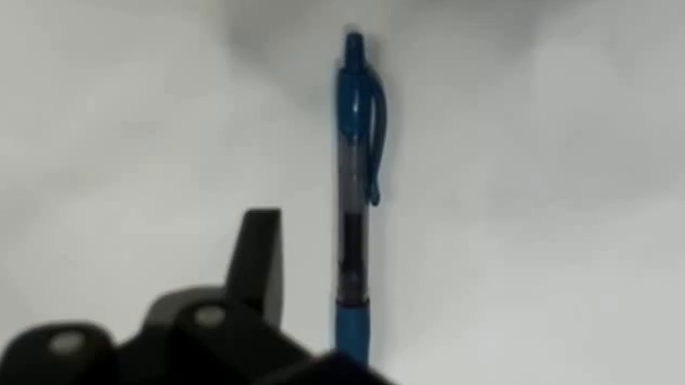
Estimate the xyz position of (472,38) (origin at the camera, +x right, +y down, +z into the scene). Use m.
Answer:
(0.039, -0.046, 0.238)

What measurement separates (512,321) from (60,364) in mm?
202

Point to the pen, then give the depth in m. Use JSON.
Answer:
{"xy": [353, 223], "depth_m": 0.256}

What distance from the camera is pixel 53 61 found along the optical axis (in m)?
0.238

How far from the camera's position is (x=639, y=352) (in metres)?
0.288

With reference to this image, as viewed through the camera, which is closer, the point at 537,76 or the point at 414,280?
the point at 537,76

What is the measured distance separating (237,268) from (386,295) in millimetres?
148

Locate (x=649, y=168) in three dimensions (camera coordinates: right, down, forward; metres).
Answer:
(0.099, -0.008, 0.258)

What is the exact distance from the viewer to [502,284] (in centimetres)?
27.5

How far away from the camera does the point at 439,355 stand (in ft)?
0.939

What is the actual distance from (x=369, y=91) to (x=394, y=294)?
0.248 ft

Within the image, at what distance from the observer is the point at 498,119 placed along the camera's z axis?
25.0 centimetres

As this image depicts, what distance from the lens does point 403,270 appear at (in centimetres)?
27.2

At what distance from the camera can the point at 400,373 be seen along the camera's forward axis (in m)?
0.289

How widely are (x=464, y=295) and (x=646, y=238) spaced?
6.4cm

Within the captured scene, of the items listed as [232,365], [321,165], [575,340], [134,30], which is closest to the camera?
[232,365]

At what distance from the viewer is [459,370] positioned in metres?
0.290

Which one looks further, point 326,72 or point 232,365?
point 326,72
